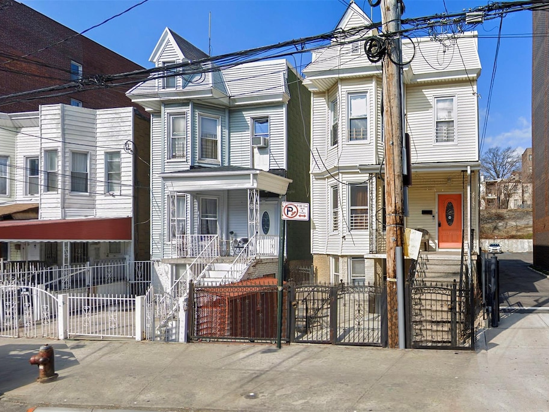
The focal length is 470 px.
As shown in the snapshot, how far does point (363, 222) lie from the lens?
52.9 feet

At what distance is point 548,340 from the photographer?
32.8 ft

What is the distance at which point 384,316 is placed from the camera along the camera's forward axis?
32.2 feet

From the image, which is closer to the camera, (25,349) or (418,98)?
(25,349)

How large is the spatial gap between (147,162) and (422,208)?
12.0m

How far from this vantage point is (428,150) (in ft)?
54.4

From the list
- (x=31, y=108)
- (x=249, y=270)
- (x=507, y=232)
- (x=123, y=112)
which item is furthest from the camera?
(x=507, y=232)

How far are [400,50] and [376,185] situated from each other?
259 inches

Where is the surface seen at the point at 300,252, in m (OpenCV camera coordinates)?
(1.18, 2.10, 21.55)

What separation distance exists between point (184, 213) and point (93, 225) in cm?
354

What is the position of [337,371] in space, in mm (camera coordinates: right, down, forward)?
(1106, 2897, 8295)

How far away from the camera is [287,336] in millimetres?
10160

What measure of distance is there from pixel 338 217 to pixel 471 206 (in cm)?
433

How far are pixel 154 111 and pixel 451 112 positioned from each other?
11.8 m

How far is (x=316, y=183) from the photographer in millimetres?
18020

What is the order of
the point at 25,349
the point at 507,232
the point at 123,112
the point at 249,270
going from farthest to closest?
the point at 507,232 > the point at 123,112 > the point at 249,270 > the point at 25,349

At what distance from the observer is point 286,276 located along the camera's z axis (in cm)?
1693

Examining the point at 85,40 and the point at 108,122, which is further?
the point at 85,40

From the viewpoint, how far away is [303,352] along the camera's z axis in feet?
31.5

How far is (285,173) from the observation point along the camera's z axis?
62.0ft

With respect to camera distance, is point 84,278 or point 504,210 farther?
point 504,210

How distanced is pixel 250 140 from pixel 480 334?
38.7 feet

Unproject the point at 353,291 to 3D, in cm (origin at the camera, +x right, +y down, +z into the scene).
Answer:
(169, 182, 1015)
